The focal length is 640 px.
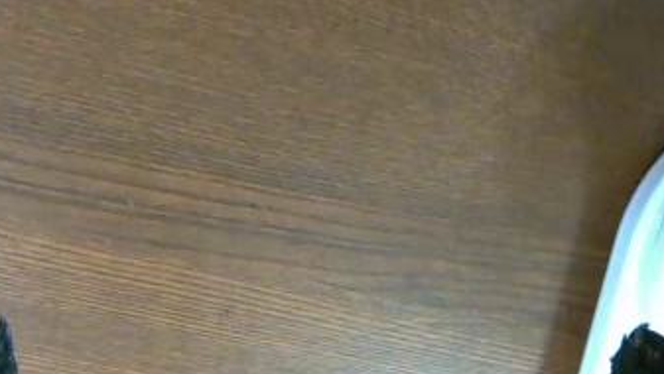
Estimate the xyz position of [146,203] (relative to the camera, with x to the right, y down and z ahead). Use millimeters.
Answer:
(-72, 6, 251)

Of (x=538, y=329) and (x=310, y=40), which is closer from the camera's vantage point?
(x=310, y=40)

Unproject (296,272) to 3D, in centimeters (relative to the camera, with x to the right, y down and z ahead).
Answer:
(-1.5, 3.5, 26.6)

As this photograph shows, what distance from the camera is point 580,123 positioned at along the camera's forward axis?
28.0cm

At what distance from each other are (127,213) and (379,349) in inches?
4.68

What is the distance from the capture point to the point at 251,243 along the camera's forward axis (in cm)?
26.1

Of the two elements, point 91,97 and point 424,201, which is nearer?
point 91,97

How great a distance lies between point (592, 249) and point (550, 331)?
0.041 meters

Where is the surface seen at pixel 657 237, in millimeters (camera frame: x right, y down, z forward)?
(132, 20, 262)

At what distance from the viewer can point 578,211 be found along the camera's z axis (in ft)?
0.939

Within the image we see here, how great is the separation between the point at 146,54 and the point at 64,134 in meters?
0.044

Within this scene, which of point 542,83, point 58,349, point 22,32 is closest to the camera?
point 22,32

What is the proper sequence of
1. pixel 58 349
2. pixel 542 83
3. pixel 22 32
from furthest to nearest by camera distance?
pixel 542 83, pixel 58 349, pixel 22 32

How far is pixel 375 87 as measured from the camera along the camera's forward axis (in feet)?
0.854

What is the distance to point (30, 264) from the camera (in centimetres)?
24.6

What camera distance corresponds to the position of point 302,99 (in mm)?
256

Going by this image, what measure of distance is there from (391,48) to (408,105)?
25 mm

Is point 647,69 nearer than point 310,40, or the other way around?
point 310,40

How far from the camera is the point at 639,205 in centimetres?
27.0

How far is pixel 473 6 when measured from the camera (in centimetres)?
26.3

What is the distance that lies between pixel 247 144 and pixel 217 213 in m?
0.030

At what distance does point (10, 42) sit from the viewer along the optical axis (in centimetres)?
23.2

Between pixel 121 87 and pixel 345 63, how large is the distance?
0.290ft
